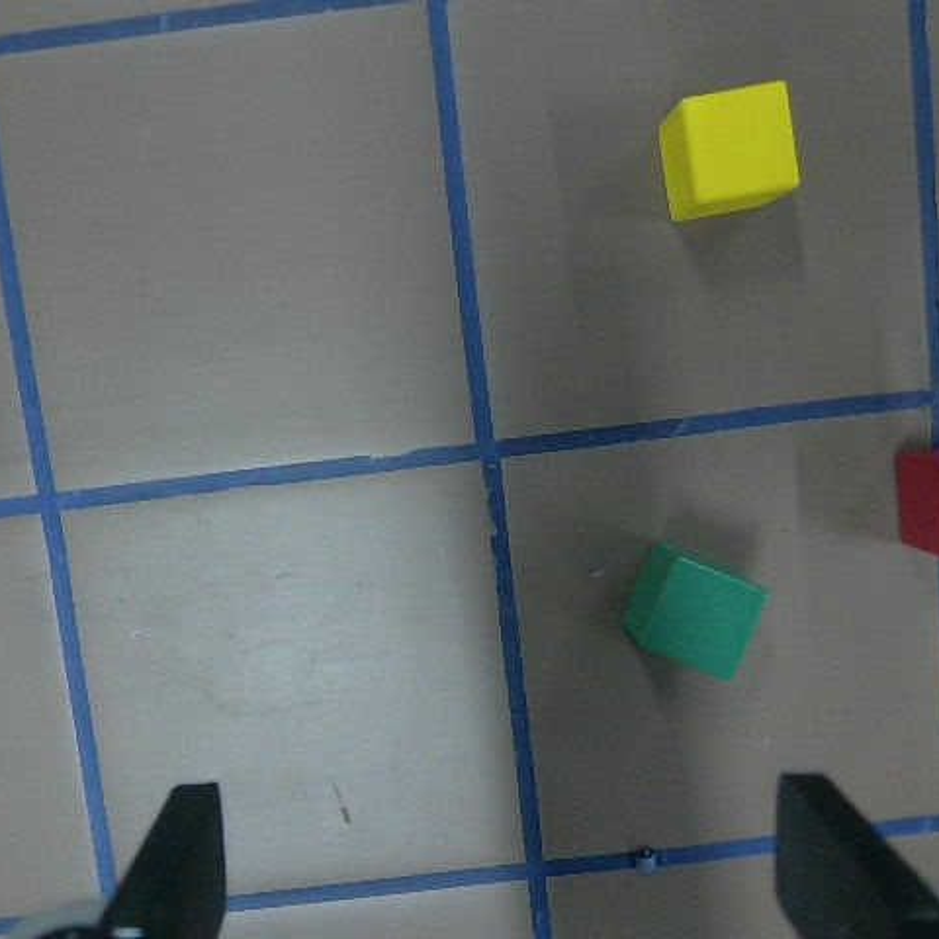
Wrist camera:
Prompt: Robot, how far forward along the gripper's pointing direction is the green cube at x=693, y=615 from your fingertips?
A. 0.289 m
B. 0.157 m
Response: A. 0.289 m

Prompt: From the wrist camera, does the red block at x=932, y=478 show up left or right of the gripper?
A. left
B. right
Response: B. right

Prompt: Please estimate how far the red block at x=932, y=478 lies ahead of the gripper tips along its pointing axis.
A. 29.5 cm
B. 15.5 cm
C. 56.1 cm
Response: A. 29.5 cm

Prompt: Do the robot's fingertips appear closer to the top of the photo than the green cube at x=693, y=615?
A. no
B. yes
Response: A. no

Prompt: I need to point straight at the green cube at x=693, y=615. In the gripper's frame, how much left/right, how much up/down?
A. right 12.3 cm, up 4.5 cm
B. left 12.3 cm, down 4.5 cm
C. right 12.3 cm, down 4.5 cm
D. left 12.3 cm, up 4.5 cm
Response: C. right 12.3 cm, down 4.5 cm

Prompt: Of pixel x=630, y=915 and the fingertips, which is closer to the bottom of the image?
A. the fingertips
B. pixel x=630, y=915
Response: B. pixel x=630, y=915

